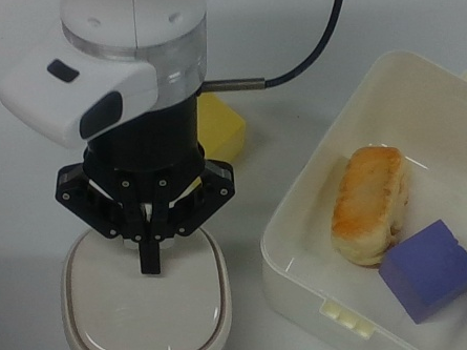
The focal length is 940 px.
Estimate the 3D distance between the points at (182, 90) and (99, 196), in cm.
14.2
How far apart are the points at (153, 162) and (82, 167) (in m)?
0.065
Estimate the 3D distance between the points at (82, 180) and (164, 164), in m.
0.076
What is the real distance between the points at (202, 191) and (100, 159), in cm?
8.3
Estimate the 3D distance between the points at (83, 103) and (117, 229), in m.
0.170
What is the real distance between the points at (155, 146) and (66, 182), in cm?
9.2
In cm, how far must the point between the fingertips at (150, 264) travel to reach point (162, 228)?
5.4
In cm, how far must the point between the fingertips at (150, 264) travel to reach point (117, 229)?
5.7
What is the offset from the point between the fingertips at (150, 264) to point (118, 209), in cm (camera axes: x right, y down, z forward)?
-2.2, -4.3, -3.3
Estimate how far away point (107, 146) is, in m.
0.597
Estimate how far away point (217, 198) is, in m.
0.657
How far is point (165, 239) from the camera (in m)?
0.685
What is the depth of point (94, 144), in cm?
60.6
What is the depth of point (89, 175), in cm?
64.1
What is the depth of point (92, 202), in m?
0.665
